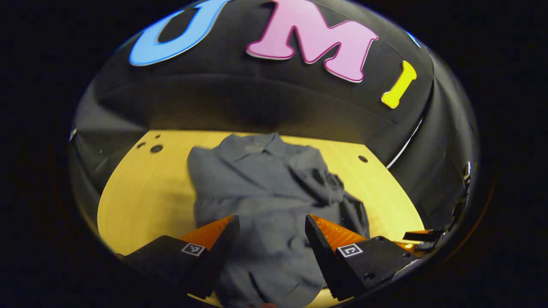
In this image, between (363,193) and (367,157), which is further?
(367,157)

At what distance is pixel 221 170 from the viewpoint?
300 mm

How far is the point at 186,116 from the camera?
391 mm

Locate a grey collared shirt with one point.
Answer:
[265,192]

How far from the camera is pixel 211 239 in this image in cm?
8.1

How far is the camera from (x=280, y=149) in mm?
450

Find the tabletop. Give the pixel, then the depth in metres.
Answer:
[156, 148], 0.367 metres

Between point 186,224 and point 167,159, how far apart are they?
0.849 ft

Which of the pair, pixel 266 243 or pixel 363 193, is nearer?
pixel 266 243

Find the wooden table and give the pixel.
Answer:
[145,192]

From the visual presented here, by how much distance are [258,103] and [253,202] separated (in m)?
0.319

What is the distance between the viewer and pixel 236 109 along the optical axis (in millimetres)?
400

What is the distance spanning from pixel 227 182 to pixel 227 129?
269 millimetres

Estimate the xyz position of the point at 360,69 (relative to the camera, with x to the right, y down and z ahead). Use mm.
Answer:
(266, -304, 272)

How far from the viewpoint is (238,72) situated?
0.938 ft

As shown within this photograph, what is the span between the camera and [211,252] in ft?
0.208

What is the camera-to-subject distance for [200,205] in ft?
0.795

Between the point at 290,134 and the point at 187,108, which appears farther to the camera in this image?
the point at 290,134

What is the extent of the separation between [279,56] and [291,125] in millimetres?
273

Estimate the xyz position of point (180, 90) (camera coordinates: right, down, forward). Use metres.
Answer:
(-0.278, -0.227, 0.292)
